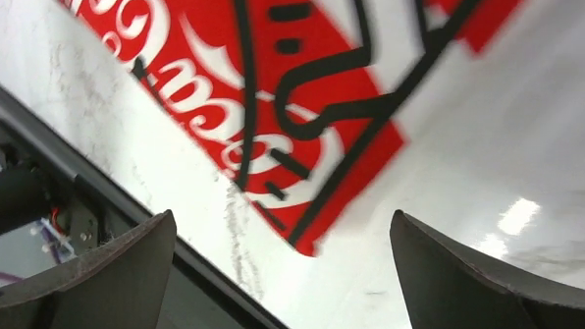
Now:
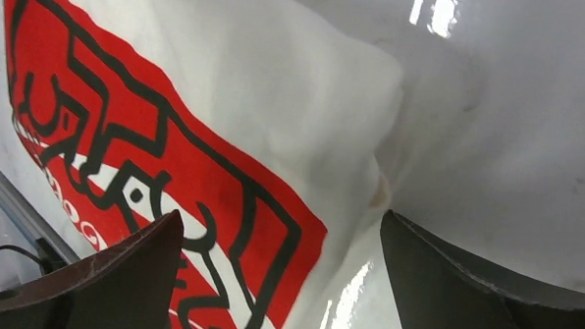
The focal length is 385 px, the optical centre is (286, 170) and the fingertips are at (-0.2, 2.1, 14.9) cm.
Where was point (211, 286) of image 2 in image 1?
[346, 36]
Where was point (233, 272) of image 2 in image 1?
out of view
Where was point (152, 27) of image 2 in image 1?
out of view
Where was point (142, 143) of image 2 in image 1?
out of view
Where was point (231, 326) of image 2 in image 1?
[368, 93]
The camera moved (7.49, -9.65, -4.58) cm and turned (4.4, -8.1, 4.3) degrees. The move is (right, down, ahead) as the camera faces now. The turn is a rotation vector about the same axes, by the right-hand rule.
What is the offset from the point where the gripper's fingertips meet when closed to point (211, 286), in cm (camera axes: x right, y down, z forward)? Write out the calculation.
In image 1: (346, 36)
Lens distortion: small
With the camera's turn undone = (346, 36) rotated by (-4.4, 8.1, -4.3) degrees = (392, 59)
Disparity in y = 59 - 286 = -227 px
Pixels from centre = 59 - 170 = -111 px
Depth = (focal length * move down - pixels from centre * move ahead) / disparity = (385 * (-9.65) - (-111) * (-4.58)) / (-227) = (-3715.25 - 508.38) / (-227) = -4223.63 / (-227) = 18.6 cm
Right of the camera = (x - centre x) * depth / focal length = (211 - 286) * 18.6 / 385 = -3.6 cm
Down from the camera = (y - centre y) * depth / focal length = (286 - 170) * 18.6 / 385 = 5.6 cm
Offset = (right, down, depth) - fingertips = (-3.6, 5.6, 18.6) - (-0.2, 2.1, 14.9) = (-3.4, 3.5, 3.7) cm
Between the fingers? no
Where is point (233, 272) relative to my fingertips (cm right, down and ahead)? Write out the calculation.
In image 1: out of view, so can't triangulate
Depth by eye ~ 17.0 cm
Right of the camera = (x - centre x) * depth / focal length = (233 - 286) * 17.0 / 385 = -2.3 cm
Down from the camera = (y - centre y) * depth / focal length = (272 - 170) * 17.0 / 385 = 4.5 cm
Offset = (right, down, depth) - fingertips = (-2.3, 4.5, 17.0) - (-0.2, 2.1, 14.9) = (-2.1, 2.4, 2.1) cm
Between the fingers? no
